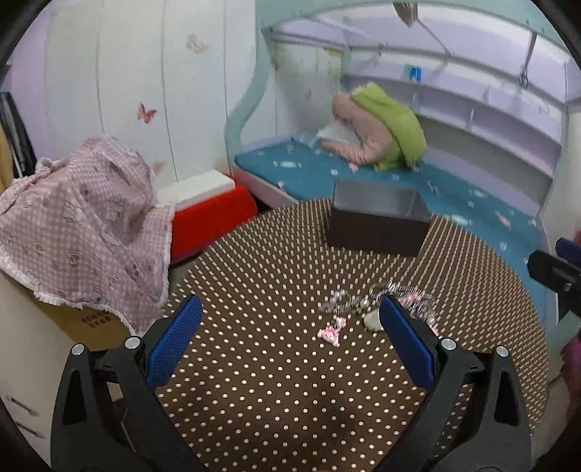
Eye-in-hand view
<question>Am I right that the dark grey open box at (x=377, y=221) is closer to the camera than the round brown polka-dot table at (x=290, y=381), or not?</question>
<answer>No</answer>
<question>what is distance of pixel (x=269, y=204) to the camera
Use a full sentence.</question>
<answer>From where the picture was taken, pixel (x=269, y=204) is about 48.9 inches away.</answer>
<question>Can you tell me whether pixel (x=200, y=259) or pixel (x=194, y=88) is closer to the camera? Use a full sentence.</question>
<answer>Between pixel (x=200, y=259) and pixel (x=194, y=88), the one closer to the camera is pixel (x=200, y=259).</answer>
